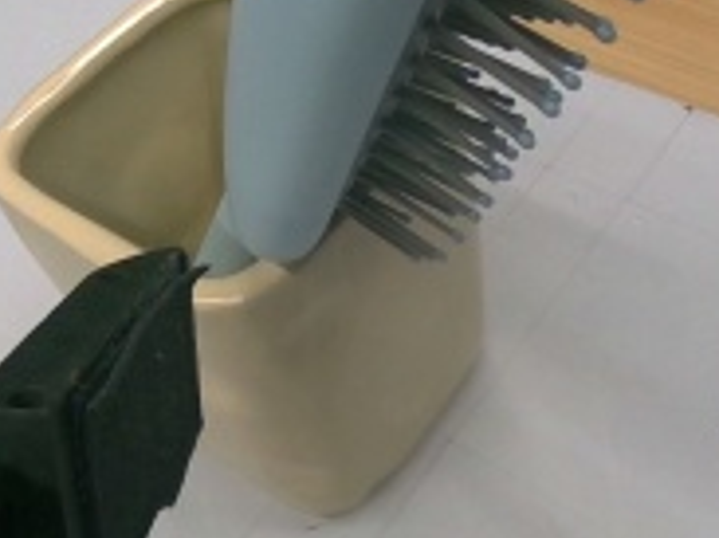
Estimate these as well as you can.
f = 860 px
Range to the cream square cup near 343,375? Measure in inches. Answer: 6.9
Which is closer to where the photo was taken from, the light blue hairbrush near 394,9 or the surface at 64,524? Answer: surface at 64,524
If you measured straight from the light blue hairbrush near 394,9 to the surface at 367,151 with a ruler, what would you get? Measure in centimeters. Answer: 2.8
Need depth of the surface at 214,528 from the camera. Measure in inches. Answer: 9.2
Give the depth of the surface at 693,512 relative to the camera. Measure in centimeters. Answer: 21.5
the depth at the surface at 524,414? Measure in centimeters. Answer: 23.9
